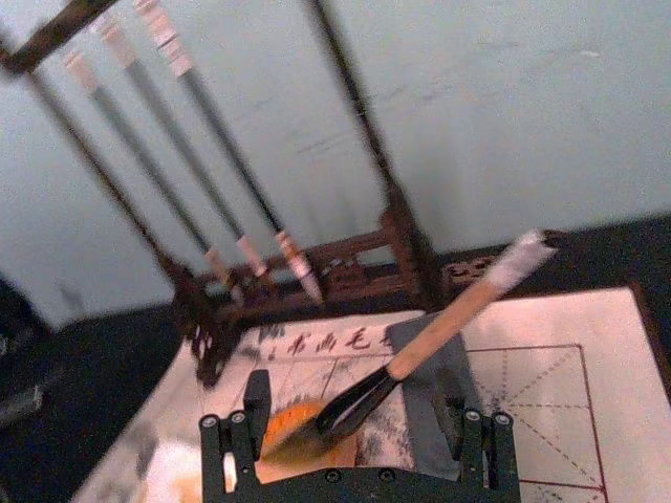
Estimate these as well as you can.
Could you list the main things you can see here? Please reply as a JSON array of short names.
["hanging brushes", "wooden brush rack", "large brush", "orange round object", "calligraphy practice sheet", "dark grey strip", "gripper", "wall"]
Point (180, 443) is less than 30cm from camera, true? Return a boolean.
False
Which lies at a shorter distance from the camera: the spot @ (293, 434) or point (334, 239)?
The spot @ (293, 434)
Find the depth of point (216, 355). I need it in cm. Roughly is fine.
About 45cm
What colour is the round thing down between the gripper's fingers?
Orange
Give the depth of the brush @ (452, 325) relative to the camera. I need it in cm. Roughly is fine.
About 22cm
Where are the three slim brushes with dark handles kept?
Hanging from the wooden rack
